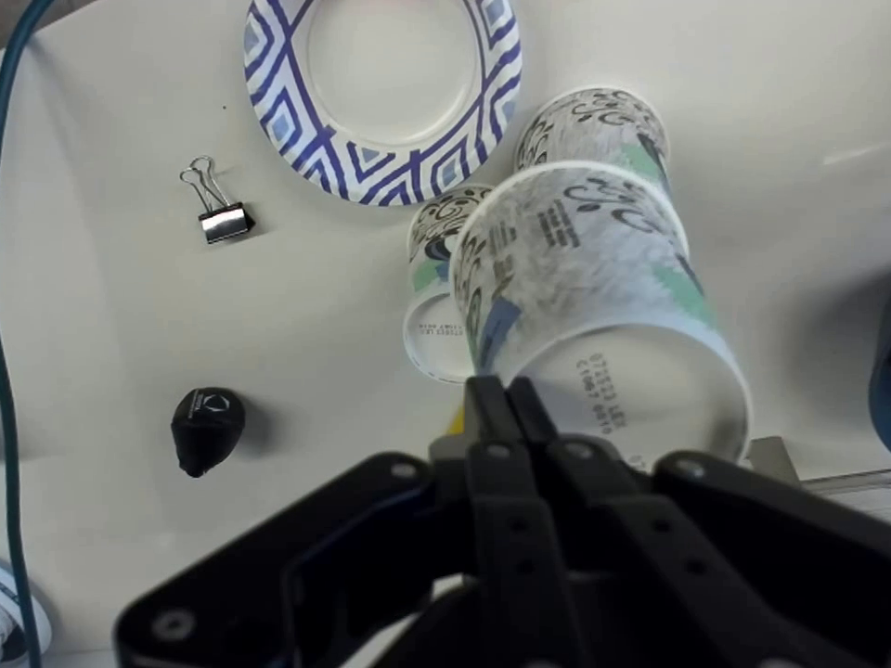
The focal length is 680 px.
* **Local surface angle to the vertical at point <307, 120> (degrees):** 27
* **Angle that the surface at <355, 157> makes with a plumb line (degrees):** 27
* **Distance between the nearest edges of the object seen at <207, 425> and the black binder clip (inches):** 5
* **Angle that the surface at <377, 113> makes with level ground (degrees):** 1
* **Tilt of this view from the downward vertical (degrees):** 33
